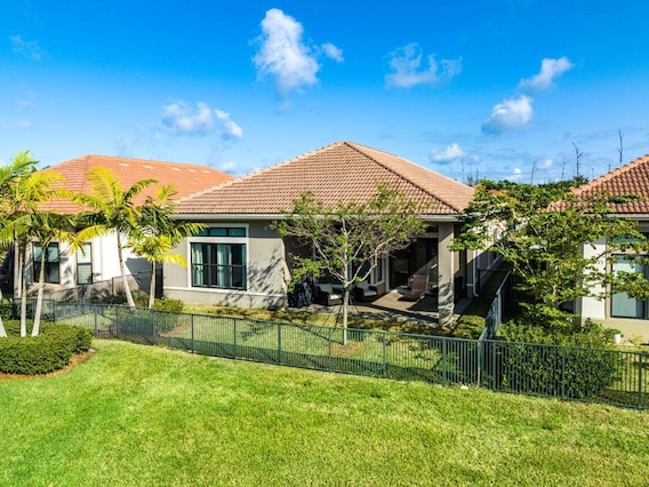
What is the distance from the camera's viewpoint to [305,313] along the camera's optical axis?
1766 cm

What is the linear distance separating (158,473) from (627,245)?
10.5 m

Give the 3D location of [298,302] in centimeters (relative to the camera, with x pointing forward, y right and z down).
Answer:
(1871, -95, 216)

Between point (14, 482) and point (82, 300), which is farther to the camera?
point (82, 300)

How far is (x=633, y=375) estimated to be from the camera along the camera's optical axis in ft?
34.1

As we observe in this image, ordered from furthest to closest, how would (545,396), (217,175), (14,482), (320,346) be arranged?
(217,175) → (320,346) → (545,396) → (14,482)

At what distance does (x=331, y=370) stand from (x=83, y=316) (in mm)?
7972

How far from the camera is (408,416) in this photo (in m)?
9.33

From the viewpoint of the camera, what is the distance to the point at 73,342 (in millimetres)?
12234

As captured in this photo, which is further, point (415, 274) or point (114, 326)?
point (415, 274)

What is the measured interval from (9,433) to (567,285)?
11.7 metres

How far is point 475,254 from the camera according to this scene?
2171 cm

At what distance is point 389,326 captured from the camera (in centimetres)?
1580

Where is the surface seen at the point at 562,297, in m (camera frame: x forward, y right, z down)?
(11.34, 5.21, 1.19)

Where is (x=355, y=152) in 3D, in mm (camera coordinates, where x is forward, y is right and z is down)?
(21662, 1324, -3851)

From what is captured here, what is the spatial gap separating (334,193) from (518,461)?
12104 millimetres

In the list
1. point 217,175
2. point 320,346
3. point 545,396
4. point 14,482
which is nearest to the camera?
point 14,482

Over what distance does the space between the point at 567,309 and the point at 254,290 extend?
10.3 meters

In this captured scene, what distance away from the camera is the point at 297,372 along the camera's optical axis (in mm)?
11666

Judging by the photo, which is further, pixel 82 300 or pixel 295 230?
pixel 82 300

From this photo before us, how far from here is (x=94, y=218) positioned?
16688 millimetres

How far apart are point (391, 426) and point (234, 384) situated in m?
3.70

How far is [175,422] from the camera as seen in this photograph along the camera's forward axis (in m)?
9.36
